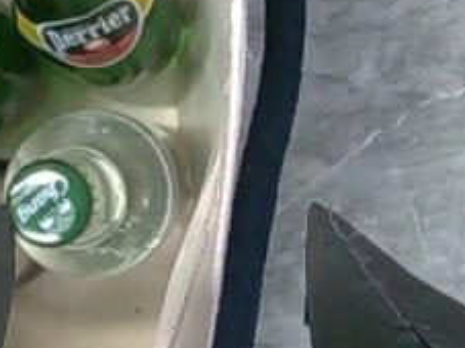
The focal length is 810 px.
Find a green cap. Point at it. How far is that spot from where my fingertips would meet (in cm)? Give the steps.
Where the fingertips would meet: pixel (154, 228), depth ≈ 14.9 cm
Green cap: pixel (52, 203), depth ≈ 24.6 cm
Forward = object depth - fingertip depth = 24.6 - 14.9 = 9.7 cm
Right of the fingertips ≈ -3.5 cm
Down from the fingertips ≈ 0.4 cm
Straight-line distance = √(forward² + right² + down²) = √(9.7² + (-3.5)² + 0.4²) = 10.3 cm
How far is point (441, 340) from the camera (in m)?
0.09
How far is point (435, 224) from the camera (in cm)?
40.0
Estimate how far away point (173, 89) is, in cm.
39.8
